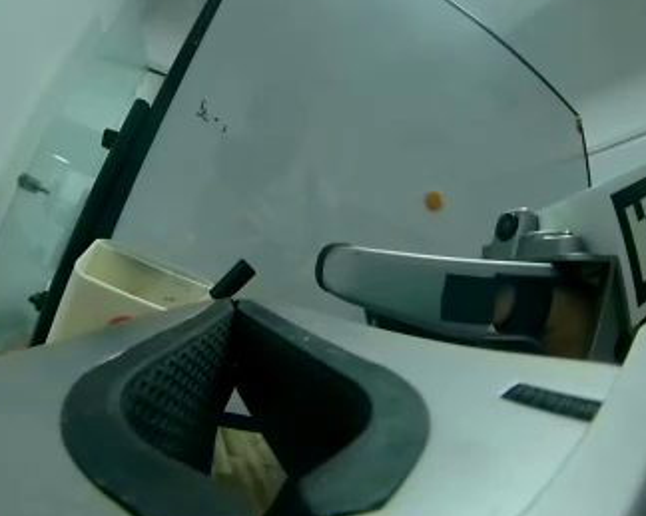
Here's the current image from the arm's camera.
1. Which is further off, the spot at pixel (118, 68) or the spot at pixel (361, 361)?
spot at pixel (118, 68)
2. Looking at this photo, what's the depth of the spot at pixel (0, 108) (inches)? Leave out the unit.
32.2
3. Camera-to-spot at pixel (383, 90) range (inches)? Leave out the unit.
18.5
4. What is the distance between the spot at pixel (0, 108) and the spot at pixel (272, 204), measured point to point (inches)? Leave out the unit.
66.7
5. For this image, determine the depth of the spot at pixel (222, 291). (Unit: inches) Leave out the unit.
9.7
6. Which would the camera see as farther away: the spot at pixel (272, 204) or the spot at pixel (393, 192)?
spot at pixel (393, 192)
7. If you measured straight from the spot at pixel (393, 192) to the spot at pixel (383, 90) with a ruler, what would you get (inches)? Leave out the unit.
6.9
